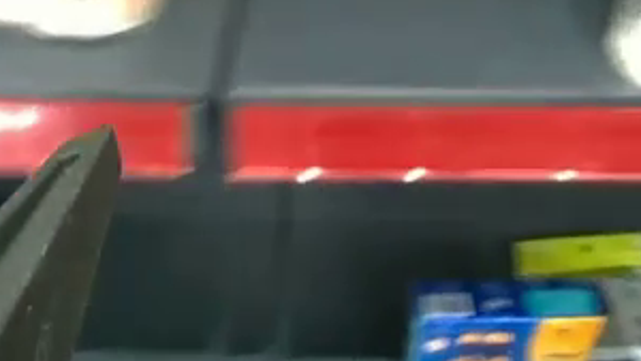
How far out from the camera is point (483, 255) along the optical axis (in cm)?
78.8

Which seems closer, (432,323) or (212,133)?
(212,133)

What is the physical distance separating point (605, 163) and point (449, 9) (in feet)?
0.45

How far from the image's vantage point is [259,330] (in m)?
0.72

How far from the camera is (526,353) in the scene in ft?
1.98

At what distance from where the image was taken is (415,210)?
817 mm

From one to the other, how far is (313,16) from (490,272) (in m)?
0.44

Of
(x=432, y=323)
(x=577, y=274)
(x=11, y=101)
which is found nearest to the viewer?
(x=11, y=101)

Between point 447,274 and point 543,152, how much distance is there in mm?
410

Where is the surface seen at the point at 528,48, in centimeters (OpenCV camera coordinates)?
(12.3, -7.8, 40.7)

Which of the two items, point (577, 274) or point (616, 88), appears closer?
point (616, 88)

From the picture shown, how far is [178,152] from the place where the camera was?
0.38 metres

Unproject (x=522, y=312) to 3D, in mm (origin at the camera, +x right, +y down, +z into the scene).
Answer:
(170, 112, 584)

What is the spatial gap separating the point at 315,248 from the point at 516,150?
1.453ft

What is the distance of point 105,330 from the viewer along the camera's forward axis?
0.71 metres

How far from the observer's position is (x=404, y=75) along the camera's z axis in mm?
382

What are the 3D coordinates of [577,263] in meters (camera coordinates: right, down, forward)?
(0.279, 0.090, 0.749)

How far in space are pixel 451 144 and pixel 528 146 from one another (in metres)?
0.04

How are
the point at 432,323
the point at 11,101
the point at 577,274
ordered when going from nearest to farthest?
the point at 11,101, the point at 432,323, the point at 577,274

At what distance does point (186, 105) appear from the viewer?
1.216 ft

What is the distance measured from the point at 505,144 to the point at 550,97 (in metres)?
0.04

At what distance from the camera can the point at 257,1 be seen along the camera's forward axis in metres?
0.45

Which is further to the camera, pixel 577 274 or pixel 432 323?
pixel 577 274
